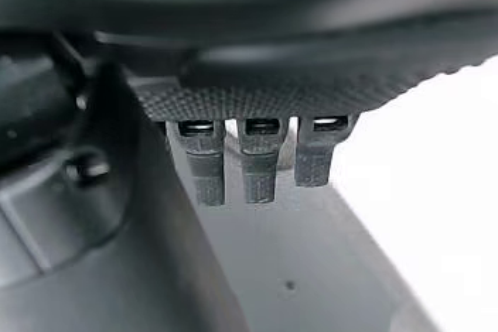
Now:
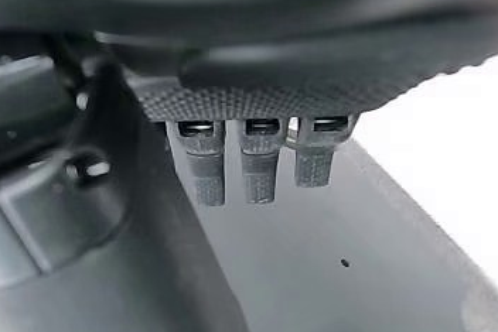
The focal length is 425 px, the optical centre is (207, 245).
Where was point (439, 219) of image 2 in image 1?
[381, 241]
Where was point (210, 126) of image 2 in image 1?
on the gripper
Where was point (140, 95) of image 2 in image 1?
on the gripper
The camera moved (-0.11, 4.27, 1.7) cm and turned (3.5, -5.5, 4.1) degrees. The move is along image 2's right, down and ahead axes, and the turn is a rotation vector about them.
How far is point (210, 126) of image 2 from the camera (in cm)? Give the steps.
Same point in image 1: it moves with the camera, so can't triangulate
Depth by eye: about 12.1 cm
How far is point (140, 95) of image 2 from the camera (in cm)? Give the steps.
Same point in image 1: it moves with the camera, so can't triangulate
Depth by eye: about 7.4 cm
